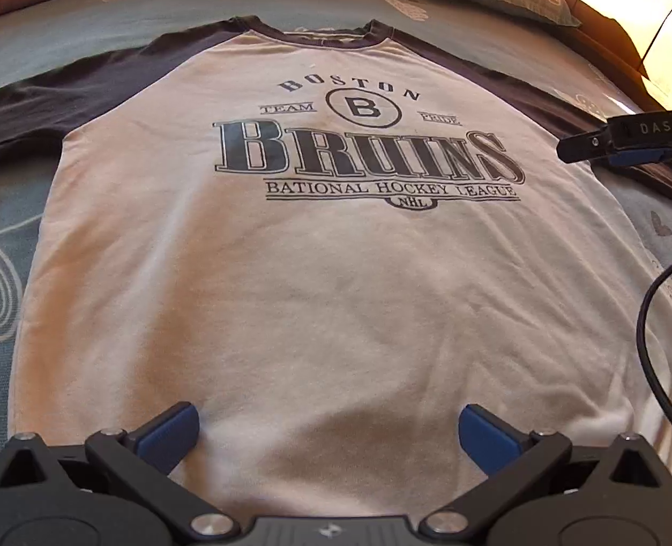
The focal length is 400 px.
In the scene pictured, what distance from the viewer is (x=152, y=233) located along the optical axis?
0.187 meters

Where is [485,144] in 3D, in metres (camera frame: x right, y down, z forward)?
(0.123, -0.109, 0.304)

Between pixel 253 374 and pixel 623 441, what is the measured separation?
0.437 ft

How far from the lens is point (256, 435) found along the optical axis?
0.450 ft

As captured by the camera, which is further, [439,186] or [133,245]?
[439,186]

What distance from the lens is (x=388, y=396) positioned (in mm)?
156

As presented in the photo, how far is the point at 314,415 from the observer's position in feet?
0.477

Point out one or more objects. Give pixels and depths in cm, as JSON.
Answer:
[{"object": "shirt", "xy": [334, 284], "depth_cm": 18.8}]

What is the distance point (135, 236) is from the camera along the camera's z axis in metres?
0.184

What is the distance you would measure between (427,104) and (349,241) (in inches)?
7.85

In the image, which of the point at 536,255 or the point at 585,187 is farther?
the point at 585,187

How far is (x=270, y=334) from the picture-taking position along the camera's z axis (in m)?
0.167

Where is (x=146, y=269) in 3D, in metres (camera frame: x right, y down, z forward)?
(-0.089, -0.003, 0.172)

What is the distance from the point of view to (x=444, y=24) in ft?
1.836

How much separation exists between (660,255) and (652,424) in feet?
0.659

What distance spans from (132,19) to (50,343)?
1.559 ft

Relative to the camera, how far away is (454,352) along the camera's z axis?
0.582 ft

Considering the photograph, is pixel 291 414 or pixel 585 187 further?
pixel 585 187
